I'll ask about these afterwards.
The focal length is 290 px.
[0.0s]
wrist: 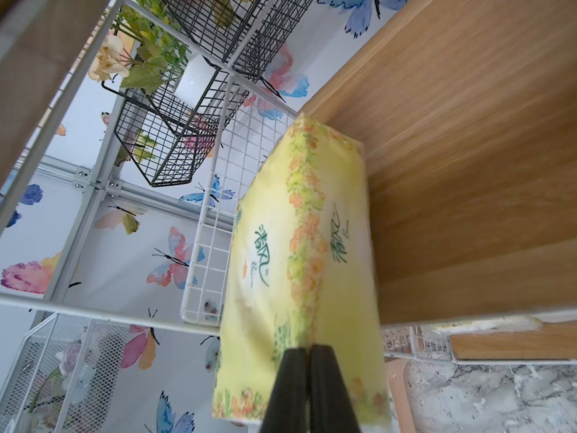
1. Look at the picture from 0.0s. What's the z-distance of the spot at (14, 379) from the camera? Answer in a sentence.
Its depth is about 46.1 centimetres.
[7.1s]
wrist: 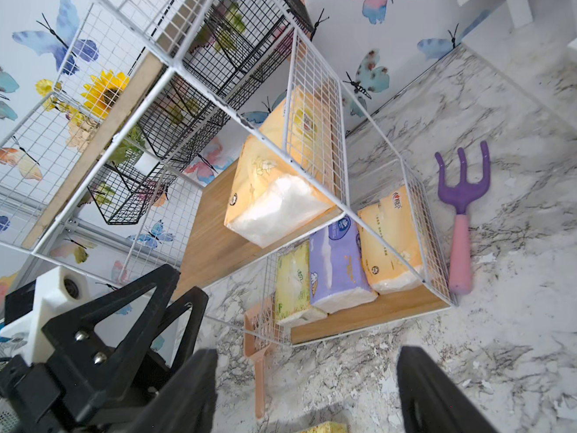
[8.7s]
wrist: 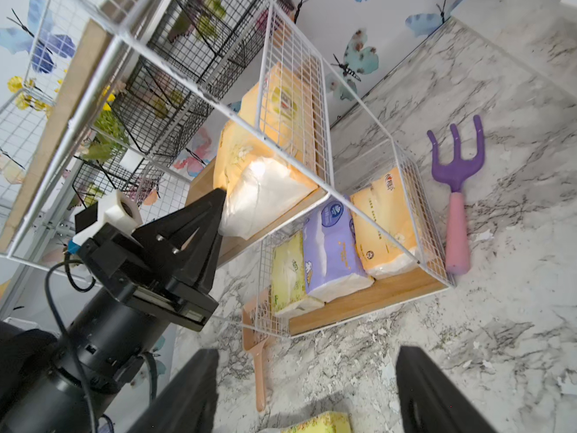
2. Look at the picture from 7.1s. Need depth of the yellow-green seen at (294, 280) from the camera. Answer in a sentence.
That's 53.2 centimetres.
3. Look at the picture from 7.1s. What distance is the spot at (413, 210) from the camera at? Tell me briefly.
Close to 40.2 centimetres.
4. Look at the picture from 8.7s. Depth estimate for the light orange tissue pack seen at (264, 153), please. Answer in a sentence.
The camera is 20.9 centimetres from the light orange tissue pack seen at (264, 153).
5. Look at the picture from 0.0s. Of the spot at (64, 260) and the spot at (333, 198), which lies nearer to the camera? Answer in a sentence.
The spot at (333, 198) is closest.
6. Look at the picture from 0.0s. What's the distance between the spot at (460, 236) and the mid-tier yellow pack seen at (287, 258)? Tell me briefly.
About 7.3 centimetres.
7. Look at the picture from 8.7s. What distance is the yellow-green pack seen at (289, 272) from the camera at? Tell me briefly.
Somewhere near 51.4 centimetres.
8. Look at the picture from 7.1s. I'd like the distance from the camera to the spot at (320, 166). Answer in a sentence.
The spot at (320, 166) sits about 24.1 centimetres away.
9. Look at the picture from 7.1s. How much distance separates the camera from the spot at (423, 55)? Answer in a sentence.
I'd estimate 59.3 centimetres.
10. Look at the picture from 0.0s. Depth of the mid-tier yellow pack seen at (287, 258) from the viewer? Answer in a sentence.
The camera is 11.8 centimetres from the mid-tier yellow pack seen at (287, 258).
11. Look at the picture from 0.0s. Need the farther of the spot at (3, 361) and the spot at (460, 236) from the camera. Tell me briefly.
Probably the spot at (3, 361).
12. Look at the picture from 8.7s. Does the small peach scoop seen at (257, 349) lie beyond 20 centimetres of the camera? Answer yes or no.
yes
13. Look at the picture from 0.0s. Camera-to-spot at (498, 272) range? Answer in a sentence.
That's 10.7 centimetres.
